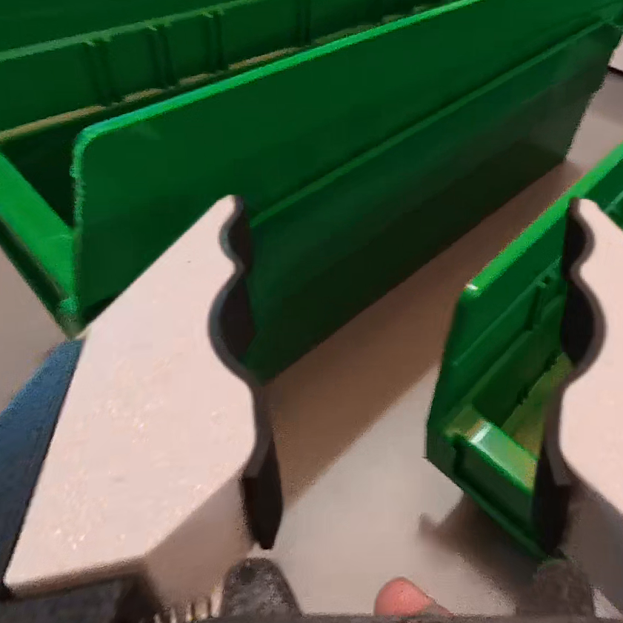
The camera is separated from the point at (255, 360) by 250mm.
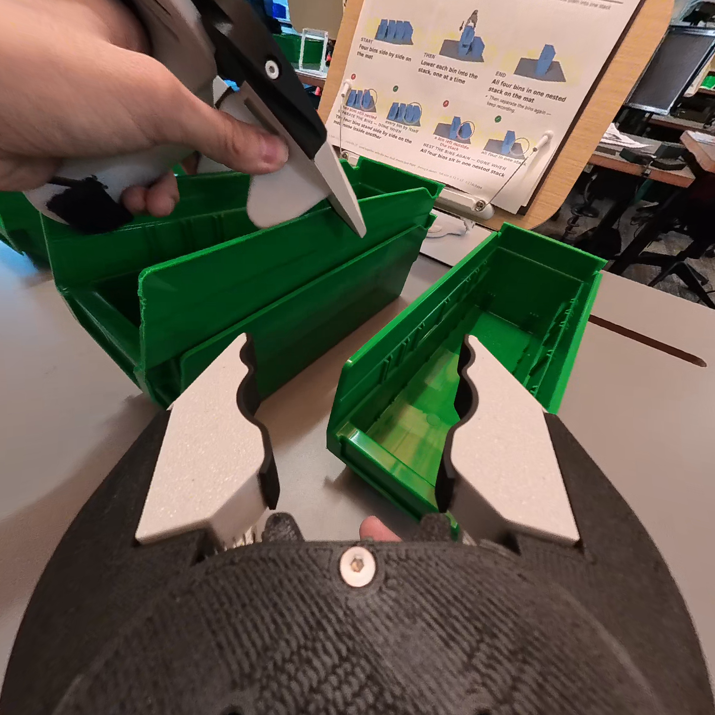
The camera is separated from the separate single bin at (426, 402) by 278mm.
